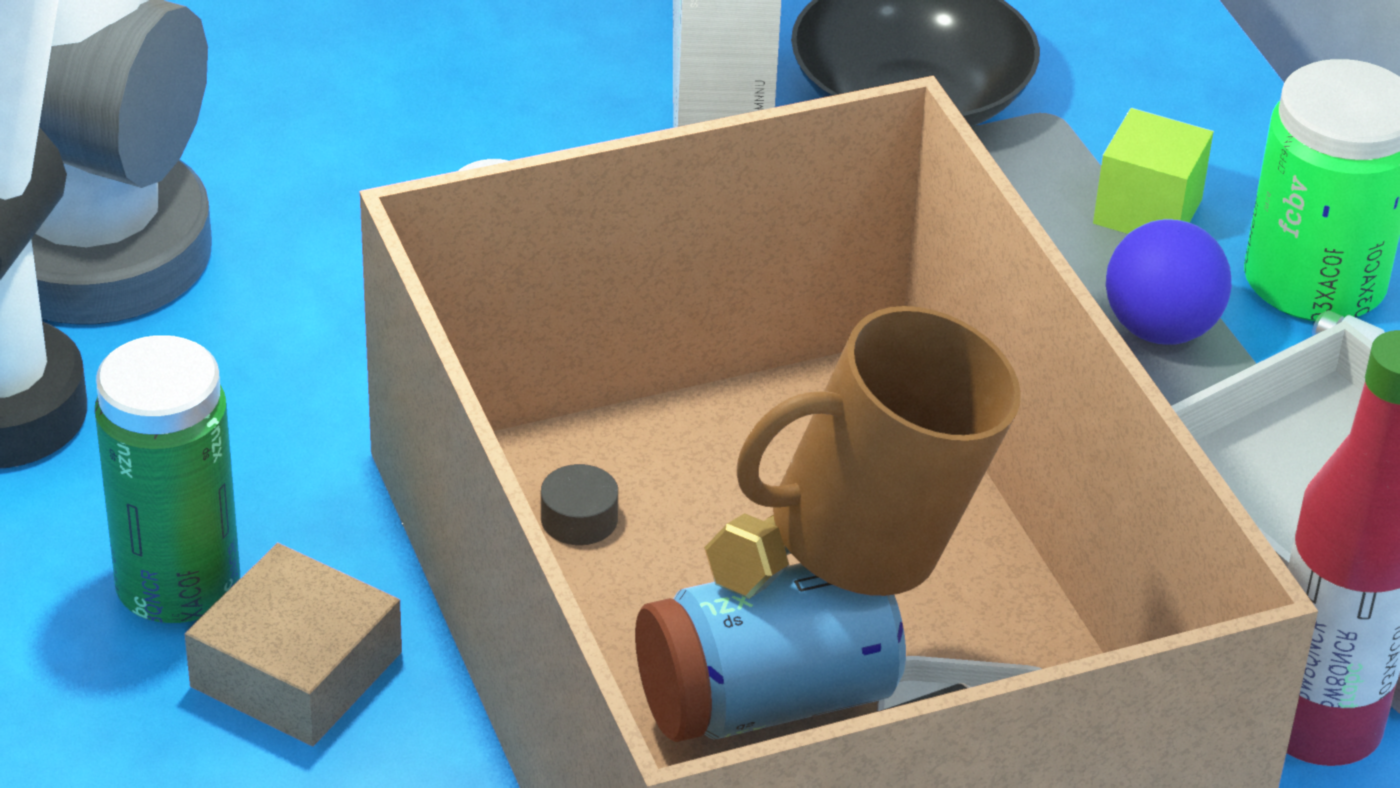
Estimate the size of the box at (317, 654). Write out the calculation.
True size ≈ 8.3 cm
Opposite edges: (215, 604), (373, 681)
Size in pixels = √((373 − 215)² + (681 − 604)²) = 176 px
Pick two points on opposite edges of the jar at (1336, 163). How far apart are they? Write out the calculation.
True size ≈ 14.1 cm
Opposite edges: (1308, 319), (1356, 60)
Size in pixels = √((1356 − 1308)² + (319 − 60)²) = 263 px
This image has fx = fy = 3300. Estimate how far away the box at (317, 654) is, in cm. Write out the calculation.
Distance from the camera = focal length × true size ÷ size in pixels = 3300 × 8.3 ÷ 176 = 155.6 cm
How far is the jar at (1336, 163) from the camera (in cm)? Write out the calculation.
Distance from the camera = focal length × true size ÷ size in pixels = 3300 × 14.1 ÷ 263 = 176.9 cm
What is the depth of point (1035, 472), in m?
1.628
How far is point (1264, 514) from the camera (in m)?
1.673
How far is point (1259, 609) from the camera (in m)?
1.422
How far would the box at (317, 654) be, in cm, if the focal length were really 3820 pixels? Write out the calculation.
Distance from the camera = focal length × true size ÷ size in pixels = 3820 × 8.3 ÷ 176 = 180.1 cm
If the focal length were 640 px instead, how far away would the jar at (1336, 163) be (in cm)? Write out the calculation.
Distance from the camera = focal length × true size ÷ size in pixels = 640 × 14.1 ÷ 263 = 34.3 cm
